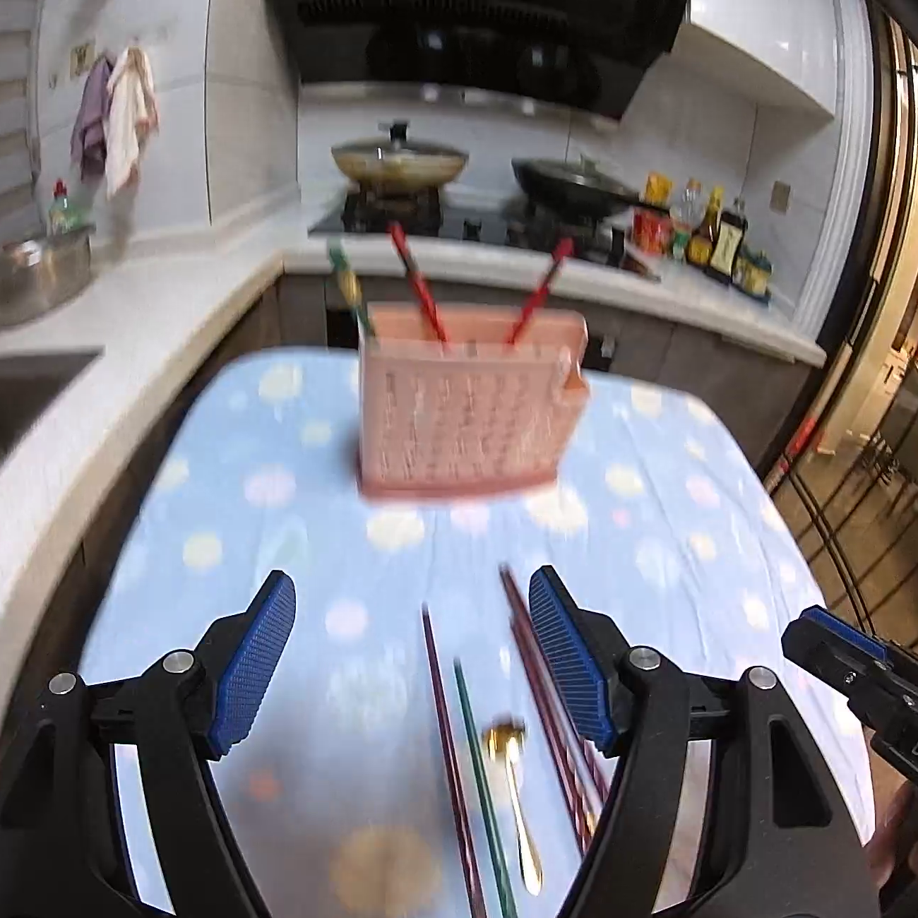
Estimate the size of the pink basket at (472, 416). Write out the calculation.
Physical size ≈ 15.7 cm
Opposite edges: (474, 306), (474, 495)
Size in the image = 495 − 306 = 189 px
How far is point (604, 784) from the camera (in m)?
0.197
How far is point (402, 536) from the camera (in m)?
0.339
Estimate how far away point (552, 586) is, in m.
0.105
